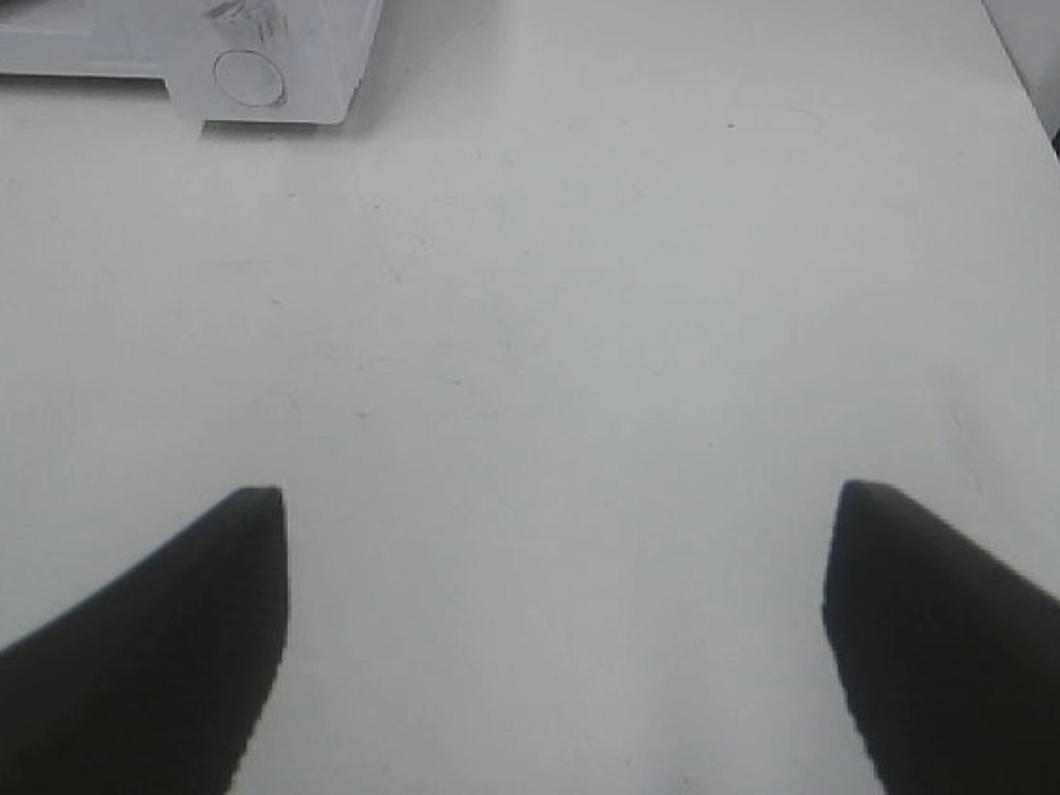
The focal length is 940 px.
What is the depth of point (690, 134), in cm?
54.7
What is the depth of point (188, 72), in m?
0.499
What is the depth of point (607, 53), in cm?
59.8
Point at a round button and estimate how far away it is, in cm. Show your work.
Position in the image: (247, 76)
Endpoints: (215, 78), (282, 78)
Apparent size = 282 − 215 = 67 px
Real size ≈ 3.6 cm
Depth = focal length × real size ÷ apparent size = 940 × 3.6 ÷ 67 = 50.5 cm
